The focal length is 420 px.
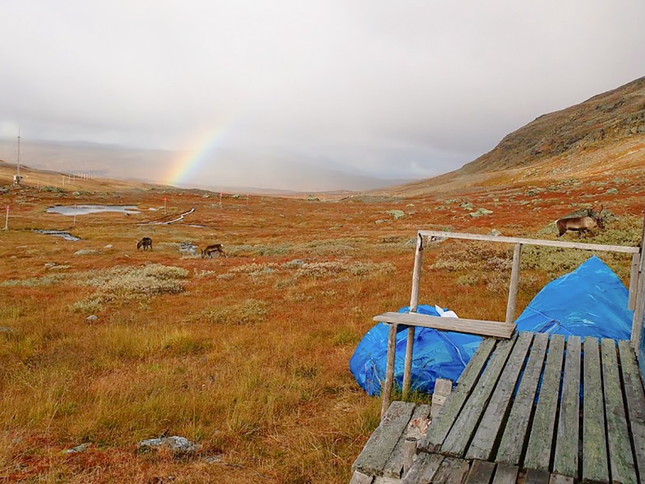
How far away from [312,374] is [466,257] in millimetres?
12422

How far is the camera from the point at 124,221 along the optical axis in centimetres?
5991

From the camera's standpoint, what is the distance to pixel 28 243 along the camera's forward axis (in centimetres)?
3775

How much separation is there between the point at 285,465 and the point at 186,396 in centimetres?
215

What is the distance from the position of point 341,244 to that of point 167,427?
25314 mm

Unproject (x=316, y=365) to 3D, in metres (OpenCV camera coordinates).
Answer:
(-0.11, 2.12, 7.24)

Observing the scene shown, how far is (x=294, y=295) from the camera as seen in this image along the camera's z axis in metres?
13.9

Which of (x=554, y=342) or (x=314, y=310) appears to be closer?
(x=554, y=342)

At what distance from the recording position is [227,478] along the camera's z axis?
13.5ft

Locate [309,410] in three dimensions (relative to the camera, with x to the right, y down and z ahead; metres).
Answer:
(-0.17, 2.26, 5.65)

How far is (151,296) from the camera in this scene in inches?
602

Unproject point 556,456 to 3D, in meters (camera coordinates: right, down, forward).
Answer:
(1.32, 1.21, 2.38)

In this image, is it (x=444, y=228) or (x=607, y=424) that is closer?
(x=607, y=424)

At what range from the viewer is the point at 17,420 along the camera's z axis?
5.09 meters

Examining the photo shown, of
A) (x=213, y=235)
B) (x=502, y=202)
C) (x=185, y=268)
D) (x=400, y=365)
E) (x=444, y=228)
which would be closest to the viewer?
(x=400, y=365)

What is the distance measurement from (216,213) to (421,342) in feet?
237

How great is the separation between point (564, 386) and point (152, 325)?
9.76 metres

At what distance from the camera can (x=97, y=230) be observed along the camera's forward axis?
49125mm

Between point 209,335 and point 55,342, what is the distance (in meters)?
3.21

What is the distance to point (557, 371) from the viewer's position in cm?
374

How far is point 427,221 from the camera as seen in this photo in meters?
47.9

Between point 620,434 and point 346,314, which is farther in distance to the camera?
point 346,314

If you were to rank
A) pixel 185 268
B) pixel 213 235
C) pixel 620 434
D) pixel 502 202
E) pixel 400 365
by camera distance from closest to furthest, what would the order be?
pixel 620 434 < pixel 400 365 < pixel 185 268 < pixel 213 235 < pixel 502 202
